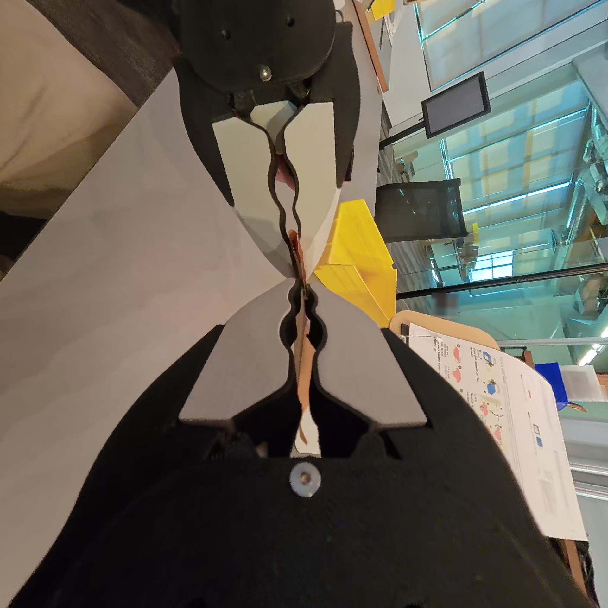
**how far the spot at pixel <447, 138> from the spot at pixel <577, 269>
Answer in feet.**
13.4

**how far the spot at pixel <577, 66> from the spot at pixel <509, 272>
Answer in feet.**
9.7

**how far the spot at pixel <517, 2> from the spot at pixel <449, 339>
Answer in feet.**
17.8

**Camera-to-spot at pixel <534, 260> range in feet?**
15.2

**Given the spot at pixel <449, 339> and the spot at pixel <509, 272>, return the one farther from the camera.**
spot at pixel <509, 272>

**Is the separation between the spot at pixel <577, 269> and the camera under 2 feet? True or false?**
false

**The spot at pixel <447, 138> — depth in feet?**
14.5

